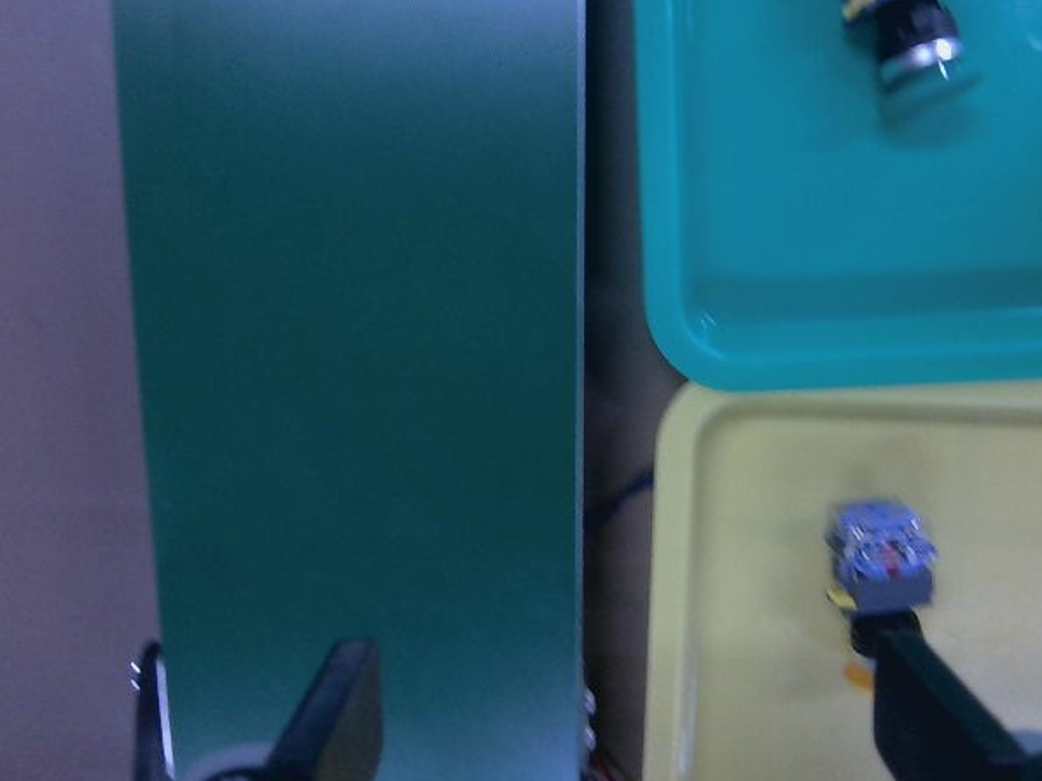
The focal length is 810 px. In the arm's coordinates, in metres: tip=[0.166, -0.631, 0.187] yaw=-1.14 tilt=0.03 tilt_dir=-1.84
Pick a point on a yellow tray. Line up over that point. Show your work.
Yellow tray: at (1007, 467)
Where the gripper would land: (591, 492)
Error right in the picture: about 0.182 m
Error up in the picture: about -0.012 m (measured in the arm's xy plane; from this camera angle, the point appears above the landing spot)
Picture right, in the arm's axes = (cos(yaw), sin(yaw)) = (cos(-1.14), sin(-1.14)) = (0.418, -0.909)
Picture up, in the arm's axes = (-sin(yaw), cos(yaw)) = (0.909, 0.418)
Move = error right * picture right + error up * picture up = 0.182 * (0.418, -0.909) + (-0.012) * (0.909, 0.418) = (0.065, -0.170) m
Target = tip + move = (0.166, -0.631) + (0.065, -0.170) = (0.231, -0.801) m
Distance to move = sqrt(0.065^2 + (-0.170)^2) = 0.182 m
Lined up already (within 0.02 m)? 0.182 >= 0.02, so no
